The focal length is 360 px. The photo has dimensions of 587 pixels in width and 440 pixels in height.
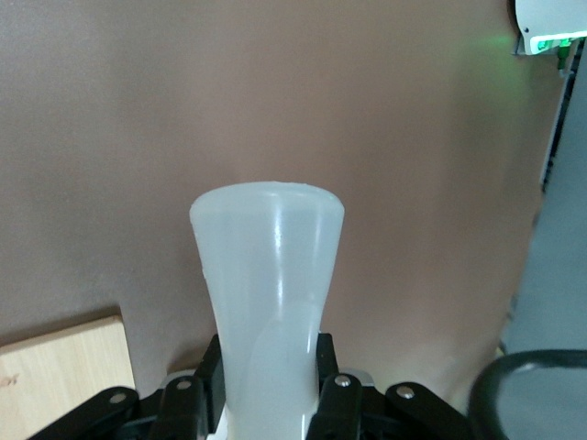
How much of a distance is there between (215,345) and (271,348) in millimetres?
27

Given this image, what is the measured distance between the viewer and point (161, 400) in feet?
0.355

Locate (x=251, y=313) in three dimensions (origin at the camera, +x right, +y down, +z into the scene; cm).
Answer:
(-1.6, 3.4, 13.2)

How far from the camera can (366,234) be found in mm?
508

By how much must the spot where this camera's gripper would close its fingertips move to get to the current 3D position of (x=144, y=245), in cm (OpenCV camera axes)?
(-13.7, -3.7, 18.1)

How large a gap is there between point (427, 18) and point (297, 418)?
1.579ft

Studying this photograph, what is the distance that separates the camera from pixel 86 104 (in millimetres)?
284

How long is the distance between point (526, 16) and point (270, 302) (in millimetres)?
594

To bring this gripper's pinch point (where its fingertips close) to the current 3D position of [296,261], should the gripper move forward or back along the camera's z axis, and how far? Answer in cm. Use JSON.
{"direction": "back", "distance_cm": 3.3}

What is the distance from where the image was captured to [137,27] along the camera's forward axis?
0.935 feet

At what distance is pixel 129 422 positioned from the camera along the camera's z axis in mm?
103

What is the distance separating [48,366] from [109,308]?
6.7 cm

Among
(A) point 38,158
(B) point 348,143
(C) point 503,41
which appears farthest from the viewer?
(C) point 503,41

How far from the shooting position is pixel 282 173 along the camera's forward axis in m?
0.402

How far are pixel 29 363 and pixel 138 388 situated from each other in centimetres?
11.8

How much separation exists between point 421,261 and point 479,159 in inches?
7.83

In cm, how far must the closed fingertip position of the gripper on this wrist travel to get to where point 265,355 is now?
3.3

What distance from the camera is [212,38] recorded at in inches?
12.49

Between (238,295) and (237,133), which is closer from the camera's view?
(238,295)

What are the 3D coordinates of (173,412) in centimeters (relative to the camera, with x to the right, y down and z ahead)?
(-3.5, 5.4, 10.0)

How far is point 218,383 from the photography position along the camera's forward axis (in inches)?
5.26

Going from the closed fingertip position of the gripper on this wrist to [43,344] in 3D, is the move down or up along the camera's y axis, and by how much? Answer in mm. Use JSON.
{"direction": "down", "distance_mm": 48}

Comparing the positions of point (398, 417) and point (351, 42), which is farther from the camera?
point (351, 42)

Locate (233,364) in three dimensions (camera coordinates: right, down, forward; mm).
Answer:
(-24, 55, 136)

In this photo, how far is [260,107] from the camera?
0.362 metres

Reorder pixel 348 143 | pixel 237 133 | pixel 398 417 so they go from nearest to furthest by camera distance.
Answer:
pixel 398 417 < pixel 237 133 < pixel 348 143

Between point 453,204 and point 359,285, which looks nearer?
point 359,285
